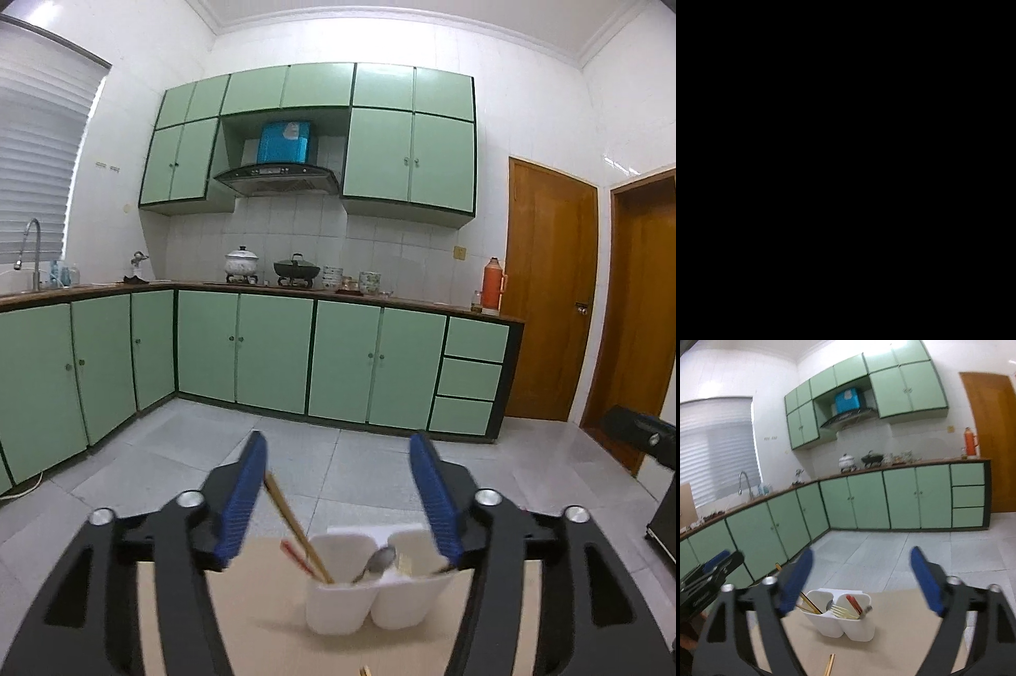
Judging from the image, how far is the white two-compartment utensil holder seen at (x=858, y=630) from the tabletop seen at (x=901, y=637)? I need it in feet. Leave out the unit. -> 0.4
Looking at this photo, what's the depth of the white two-compartment utensil holder seen at (x=858, y=630)? I need it in feet. Leave out the unit. -> 0.8
Is the camera more than 13 feet away from the surface at (x=839, y=560)? Reply YES or NO. -> NO
The surface at (x=858, y=484) — depth? I need it in feet. Leave out the unit. -> 6.2
